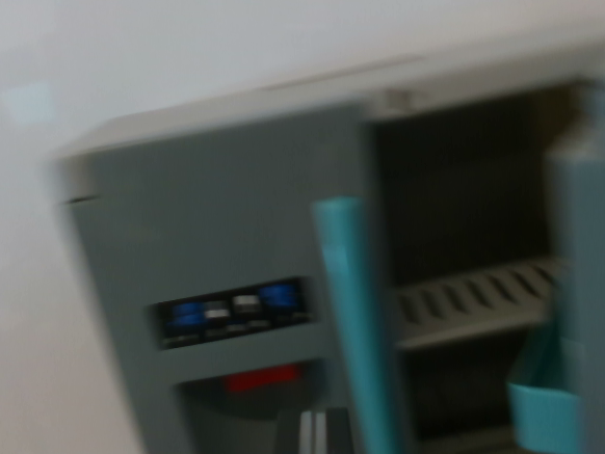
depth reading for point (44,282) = 22.8 inches.
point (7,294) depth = 22.9 inches.
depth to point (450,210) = 21.1 inches.
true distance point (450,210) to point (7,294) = 15.8 inches.
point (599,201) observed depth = 9.5 inches.
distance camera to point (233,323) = 14.3 inches.
